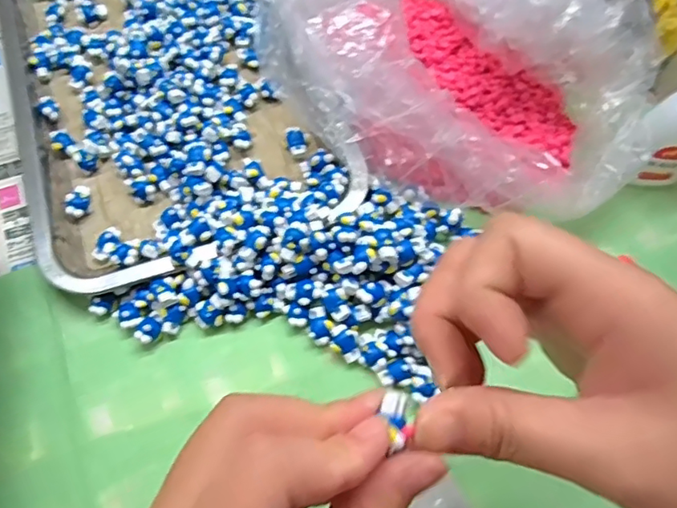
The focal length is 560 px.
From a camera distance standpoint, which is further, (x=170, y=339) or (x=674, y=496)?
(x=170, y=339)

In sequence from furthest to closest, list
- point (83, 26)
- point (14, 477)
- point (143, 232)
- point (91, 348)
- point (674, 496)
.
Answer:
point (83, 26), point (143, 232), point (91, 348), point (14, 477), point (674, 496)

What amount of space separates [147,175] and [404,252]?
0.17 meters

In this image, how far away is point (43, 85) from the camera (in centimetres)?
39.1

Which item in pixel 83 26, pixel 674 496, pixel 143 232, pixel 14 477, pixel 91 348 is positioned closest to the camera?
pixel 674 496

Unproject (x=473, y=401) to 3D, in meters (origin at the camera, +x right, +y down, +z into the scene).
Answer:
(0.038, 0.043, 0.164)

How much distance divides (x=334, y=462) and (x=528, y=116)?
0.31 meters

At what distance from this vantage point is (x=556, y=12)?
1.119 ft

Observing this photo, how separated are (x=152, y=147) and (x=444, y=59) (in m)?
0.20

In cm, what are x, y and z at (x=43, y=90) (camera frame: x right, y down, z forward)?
(-21.5, -11.8, 39.0)

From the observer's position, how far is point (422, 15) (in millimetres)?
407

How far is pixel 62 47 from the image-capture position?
0.40 m

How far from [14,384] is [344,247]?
0.21 meters

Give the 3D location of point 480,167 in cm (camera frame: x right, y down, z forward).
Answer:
(8.2, -4.9, 34.3)

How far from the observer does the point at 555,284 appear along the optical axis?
0.524ft

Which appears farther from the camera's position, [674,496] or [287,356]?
[287,356]

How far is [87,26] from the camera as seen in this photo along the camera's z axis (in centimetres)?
41.5

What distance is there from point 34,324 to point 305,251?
17.2 cm

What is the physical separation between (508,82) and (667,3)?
0.10m

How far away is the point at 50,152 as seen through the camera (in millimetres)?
363

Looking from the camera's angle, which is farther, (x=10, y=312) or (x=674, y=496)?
(x=10, y=312)

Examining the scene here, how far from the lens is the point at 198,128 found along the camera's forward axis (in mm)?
363

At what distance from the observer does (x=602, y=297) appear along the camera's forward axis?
15.6 centimetres
